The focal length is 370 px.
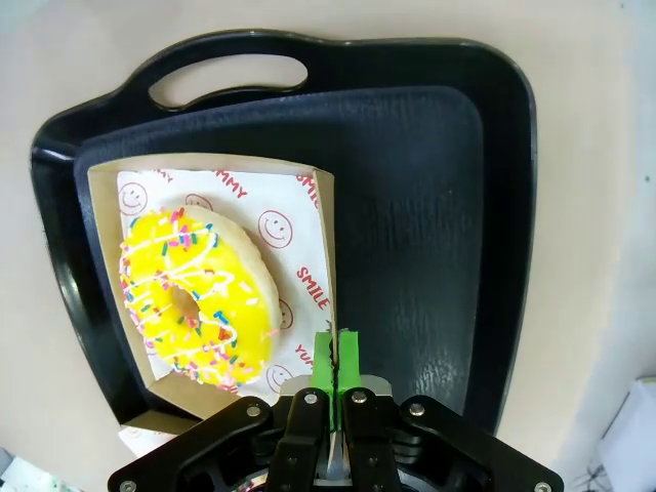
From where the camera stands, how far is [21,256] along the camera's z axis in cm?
23.5

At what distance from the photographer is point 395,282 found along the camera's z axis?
199 mm

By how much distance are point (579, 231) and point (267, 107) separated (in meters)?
0.181

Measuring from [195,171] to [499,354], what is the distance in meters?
0.181

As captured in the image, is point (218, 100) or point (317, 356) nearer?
point (317, 356)

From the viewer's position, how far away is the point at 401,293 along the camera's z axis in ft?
0.658

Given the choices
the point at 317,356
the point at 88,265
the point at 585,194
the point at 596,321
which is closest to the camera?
the point at 317,356

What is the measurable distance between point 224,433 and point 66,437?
42.5cm

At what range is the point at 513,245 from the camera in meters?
0.167

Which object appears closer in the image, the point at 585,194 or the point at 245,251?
the point at 245,251

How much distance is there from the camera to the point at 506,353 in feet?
0.600

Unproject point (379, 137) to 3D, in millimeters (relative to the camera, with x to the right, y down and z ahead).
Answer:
(23, -56, 173)

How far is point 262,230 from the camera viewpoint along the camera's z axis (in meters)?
0.148

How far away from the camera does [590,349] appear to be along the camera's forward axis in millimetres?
202

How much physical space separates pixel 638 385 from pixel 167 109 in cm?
182.5

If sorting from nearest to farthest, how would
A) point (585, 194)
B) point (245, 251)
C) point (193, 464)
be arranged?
1. point (193, 464)
2. point (245, 251)
3. point (585, 194)

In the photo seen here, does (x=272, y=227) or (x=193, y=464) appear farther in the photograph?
(x=272, y=227)

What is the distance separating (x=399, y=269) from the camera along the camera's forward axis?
196 mm

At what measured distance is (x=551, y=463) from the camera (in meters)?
0.249

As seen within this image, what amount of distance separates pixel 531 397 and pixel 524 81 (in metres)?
0.203

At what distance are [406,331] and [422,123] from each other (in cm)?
11.5

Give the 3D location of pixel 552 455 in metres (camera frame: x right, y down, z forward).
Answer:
(0.187, 0.171, 0.245)

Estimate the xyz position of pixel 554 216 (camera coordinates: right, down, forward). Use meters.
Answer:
(0.120, -0.020, 0.177)
